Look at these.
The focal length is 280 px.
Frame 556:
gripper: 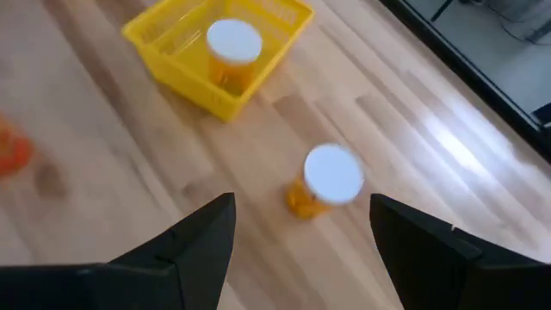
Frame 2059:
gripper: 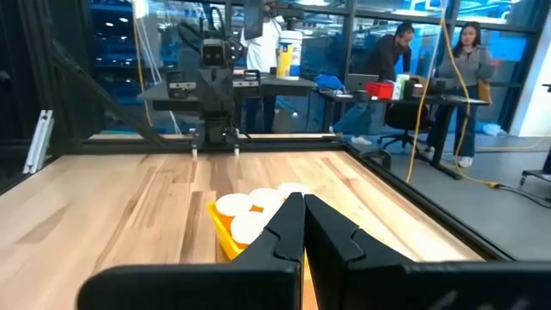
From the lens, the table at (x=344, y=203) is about 51.7 centimetres away.
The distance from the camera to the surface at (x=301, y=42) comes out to 124.6 centimetres.
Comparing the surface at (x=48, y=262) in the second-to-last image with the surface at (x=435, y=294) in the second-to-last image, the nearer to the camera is the surface at (x=435, y=294) in the second-to-last image.
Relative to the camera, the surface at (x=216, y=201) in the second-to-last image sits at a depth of 9.8 centimetres.
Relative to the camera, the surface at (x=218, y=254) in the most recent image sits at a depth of 36.6 centimetres.
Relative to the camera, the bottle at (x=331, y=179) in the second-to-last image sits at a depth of 19.1 centimetres.
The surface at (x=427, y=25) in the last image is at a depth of 369.5 centimetres.
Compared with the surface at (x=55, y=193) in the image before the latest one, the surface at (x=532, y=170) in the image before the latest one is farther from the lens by 14.8 centimetres.
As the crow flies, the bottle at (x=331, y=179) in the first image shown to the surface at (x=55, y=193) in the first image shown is 20.3 centimetres.
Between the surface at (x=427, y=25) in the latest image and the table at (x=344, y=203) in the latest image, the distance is 410.0 centimetres.
